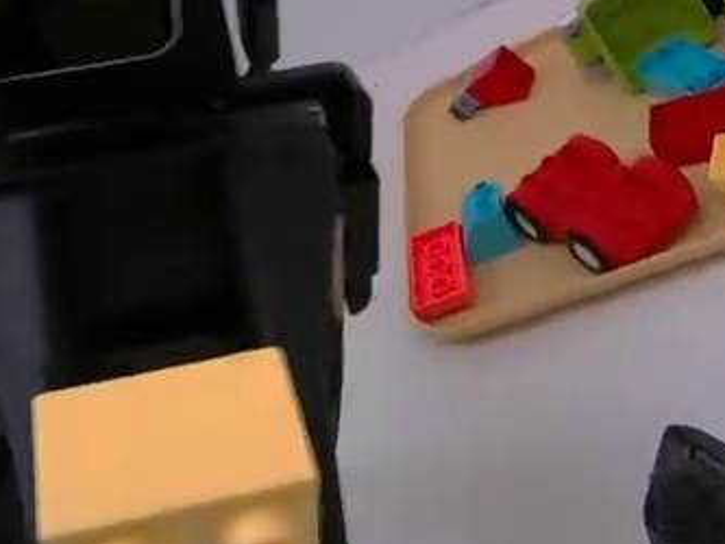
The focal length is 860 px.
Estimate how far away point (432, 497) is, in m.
0.393
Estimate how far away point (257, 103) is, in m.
0.178
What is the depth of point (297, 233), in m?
0.147
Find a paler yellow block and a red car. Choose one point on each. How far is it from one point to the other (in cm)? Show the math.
Paler yellow block: pixel (179, 471), depth: about 9.8 cm
Red car: pixel (619, 212), depth: about 42.2 cm
Offset across the image: about 19.6 cm
Depth offset = 42.2 - 9.8 = 32.4 cm
Total distance = sqrt(offset across the image^2 + depth offset^2) = sqrt(19.6^2 + 32.4^2) = 37.9 cm
